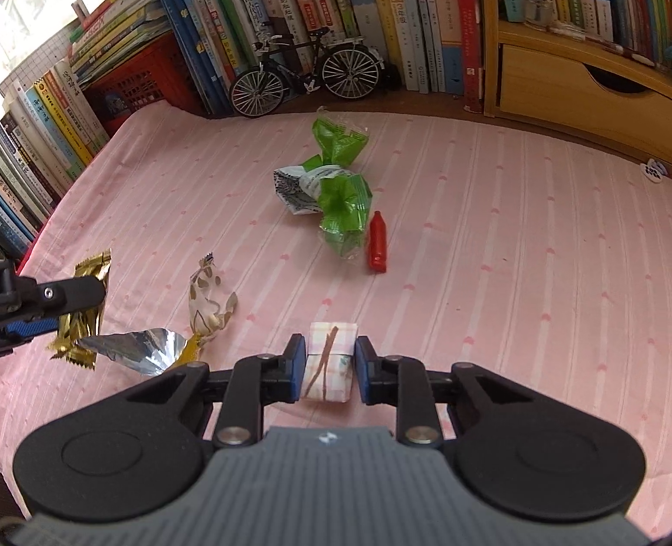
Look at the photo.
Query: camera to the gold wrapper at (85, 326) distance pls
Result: 13.2 centimetres
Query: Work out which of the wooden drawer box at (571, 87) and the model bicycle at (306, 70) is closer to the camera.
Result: the wooden drawer box
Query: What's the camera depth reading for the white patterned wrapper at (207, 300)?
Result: 20.4 centimetres
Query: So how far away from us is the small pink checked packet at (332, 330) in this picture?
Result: 15.1 centimetres
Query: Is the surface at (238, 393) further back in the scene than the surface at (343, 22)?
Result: no
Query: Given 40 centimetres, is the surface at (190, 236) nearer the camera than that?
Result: yes
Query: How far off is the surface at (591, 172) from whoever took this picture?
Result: 20.5 centimetres
